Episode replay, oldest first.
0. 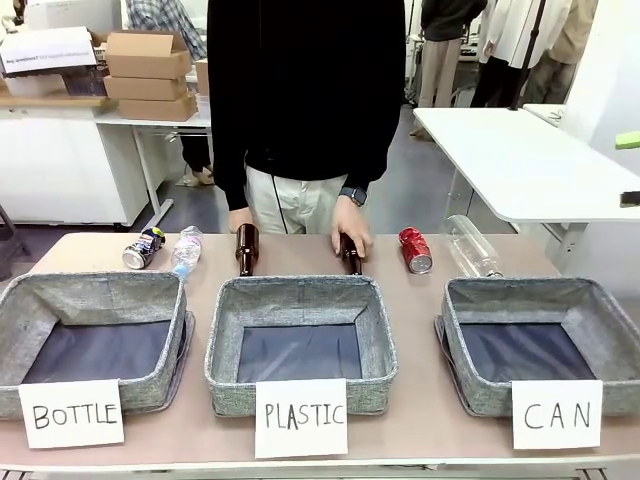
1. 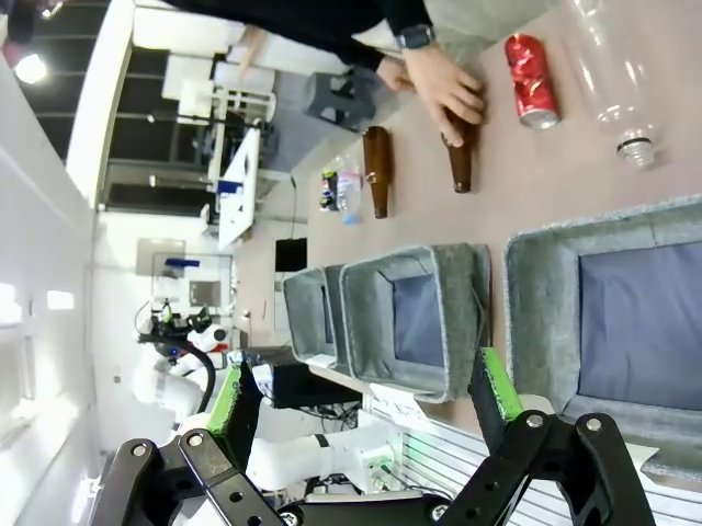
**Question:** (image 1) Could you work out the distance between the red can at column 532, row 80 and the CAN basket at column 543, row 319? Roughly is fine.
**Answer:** approximately 0.29 metres

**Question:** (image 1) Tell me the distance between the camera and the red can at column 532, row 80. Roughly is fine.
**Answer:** approximately 0.42 metres

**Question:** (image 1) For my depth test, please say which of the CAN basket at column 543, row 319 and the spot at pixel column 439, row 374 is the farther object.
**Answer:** the spot at pixel column 439, row 374

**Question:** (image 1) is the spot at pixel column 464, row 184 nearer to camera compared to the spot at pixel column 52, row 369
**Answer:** yes

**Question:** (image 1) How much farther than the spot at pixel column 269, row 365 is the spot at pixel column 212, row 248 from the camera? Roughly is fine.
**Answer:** approximately 3.78 metres

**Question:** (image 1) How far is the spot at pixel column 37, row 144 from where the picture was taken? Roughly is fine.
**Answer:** approximately 2.65 metres

